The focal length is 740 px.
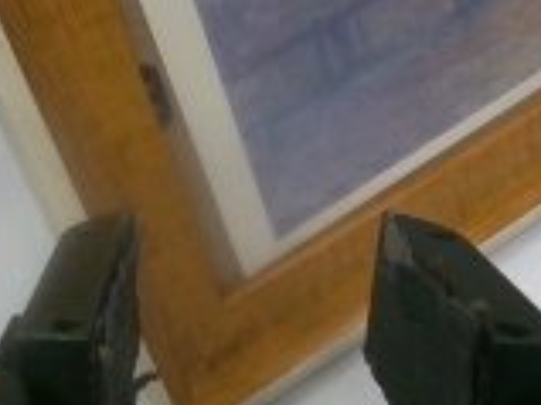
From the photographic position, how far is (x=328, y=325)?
0.18 meters

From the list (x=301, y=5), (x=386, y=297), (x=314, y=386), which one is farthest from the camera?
(x=314, y=386)

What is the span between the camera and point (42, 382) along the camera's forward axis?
71mm

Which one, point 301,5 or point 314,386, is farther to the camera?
point 314,386

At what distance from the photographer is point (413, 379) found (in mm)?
90

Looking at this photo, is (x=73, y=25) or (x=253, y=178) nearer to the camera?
(x=73, y=25)

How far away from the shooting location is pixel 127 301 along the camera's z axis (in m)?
0.09

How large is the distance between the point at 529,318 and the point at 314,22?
8.9 cm

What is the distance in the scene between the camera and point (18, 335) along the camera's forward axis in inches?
2.80

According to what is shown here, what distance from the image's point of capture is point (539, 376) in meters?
0.08

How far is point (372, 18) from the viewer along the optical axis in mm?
166

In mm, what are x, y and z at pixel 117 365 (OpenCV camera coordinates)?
(-17, 18, 80)

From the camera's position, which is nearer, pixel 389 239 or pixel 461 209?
pixel 389 239

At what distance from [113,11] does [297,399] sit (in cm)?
11.6

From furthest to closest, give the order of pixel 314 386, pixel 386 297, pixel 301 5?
pixel 314 386, pixel 301 5, pixel 386 297

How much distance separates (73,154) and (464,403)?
0.217 feet

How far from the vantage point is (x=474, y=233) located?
8.11 inches

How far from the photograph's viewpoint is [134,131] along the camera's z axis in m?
0.12

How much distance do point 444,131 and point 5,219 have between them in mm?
133

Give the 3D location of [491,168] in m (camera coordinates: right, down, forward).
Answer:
(0.058, -0.009, 0.207)

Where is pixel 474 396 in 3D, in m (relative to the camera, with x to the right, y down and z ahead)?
(0.020, 0.020, 0.077)

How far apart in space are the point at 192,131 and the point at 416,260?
0.06 meters

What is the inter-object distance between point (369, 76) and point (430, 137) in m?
0.03
